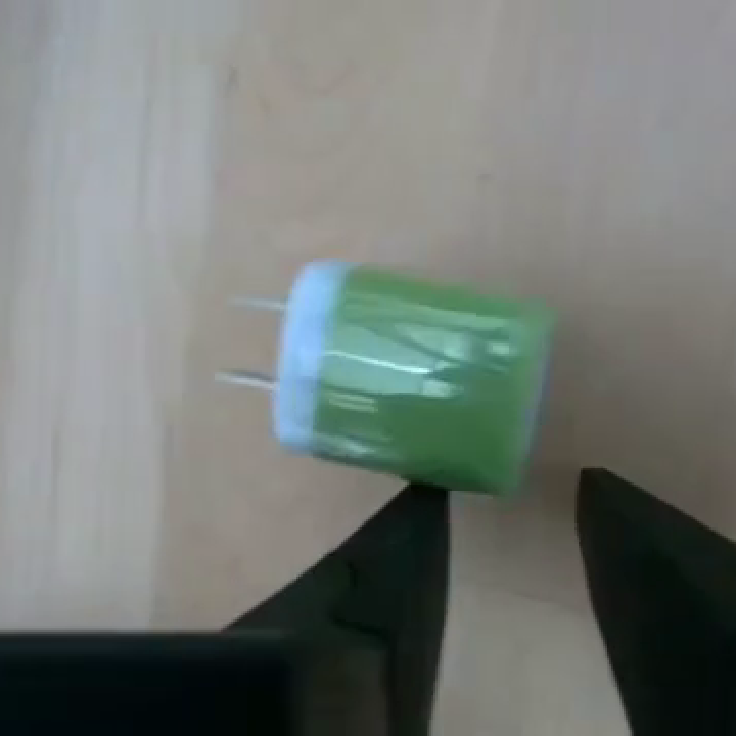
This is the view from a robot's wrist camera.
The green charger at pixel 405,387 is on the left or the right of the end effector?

Left

